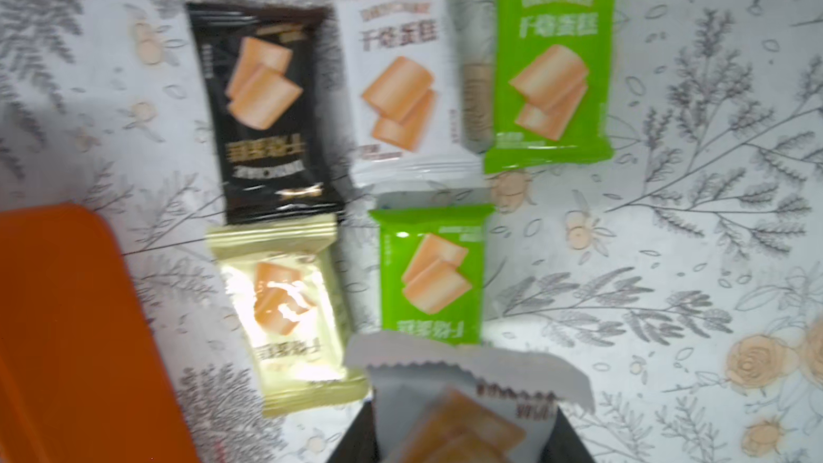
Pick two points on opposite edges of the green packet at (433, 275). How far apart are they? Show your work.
Real size ≈ 4.4 cm
Opposite edges: (380, 278), (483, 274)
Apparent size = √((483 - 380)² + (278 - 274)²) = 103 px
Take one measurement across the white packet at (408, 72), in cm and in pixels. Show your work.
Real size ≈ 4.4 cm
Opposite edges: (345, 80), (459, 67)
Apparent size = √((459 - 345)² + (80 - 67)²) = 115 px
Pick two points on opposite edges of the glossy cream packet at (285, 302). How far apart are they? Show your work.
Real size ≈ 8.1 cm
Opposite edges: (269, 222), (306, 408)
Apparent size = √((306 - 269)² + (408 - 222)²) = 190 px
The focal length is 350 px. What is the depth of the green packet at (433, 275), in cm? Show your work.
Depth = focal length × real size / apparent size = 350 × 4.4 / 103 = 15.0 cm
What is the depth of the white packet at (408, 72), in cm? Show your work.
Depth = focal length × real size / apparent size = 350 × 4.4 / 115 = 13.4 cm
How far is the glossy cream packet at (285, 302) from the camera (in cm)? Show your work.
Depth = focal length × real size / apparent size = 350 × 8.1 / 190 = 14.9 cm
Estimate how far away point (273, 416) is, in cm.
16.5
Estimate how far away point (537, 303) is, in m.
0.16
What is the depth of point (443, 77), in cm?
13.5
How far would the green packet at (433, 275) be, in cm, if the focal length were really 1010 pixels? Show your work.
Depth = focal length × real size / apparent size = 1010 × 4.4 / 103 = 43.1 cm
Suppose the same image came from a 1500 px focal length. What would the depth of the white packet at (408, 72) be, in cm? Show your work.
Depth = focal length × real size / apparent size = 1500 × 4.4 / 115 = 57.4 cm
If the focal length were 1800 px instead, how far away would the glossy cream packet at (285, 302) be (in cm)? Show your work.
Depth = focal length × real size / apparent size = 1800 × 8.1 / 190 = 76.7 cm
